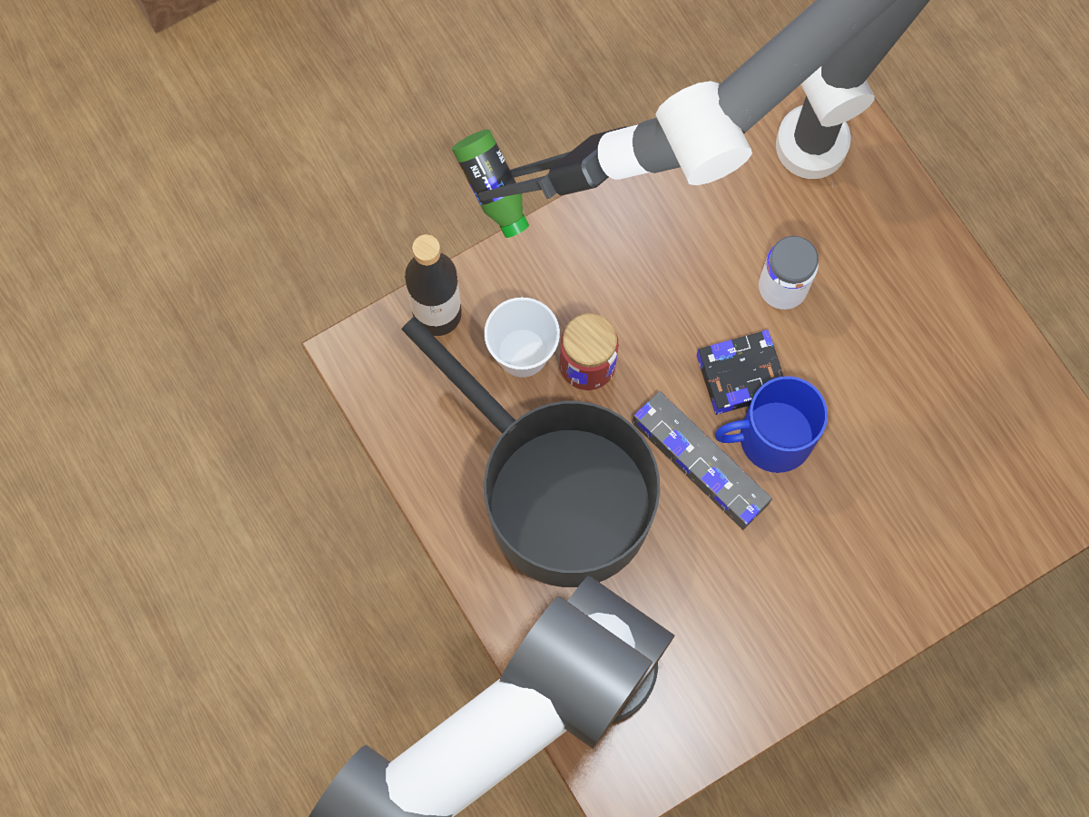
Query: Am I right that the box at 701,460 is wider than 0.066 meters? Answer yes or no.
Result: no
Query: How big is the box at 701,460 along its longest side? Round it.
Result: Around 0.2 meters, longest side.
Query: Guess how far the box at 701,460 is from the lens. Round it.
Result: 2.1 meters.
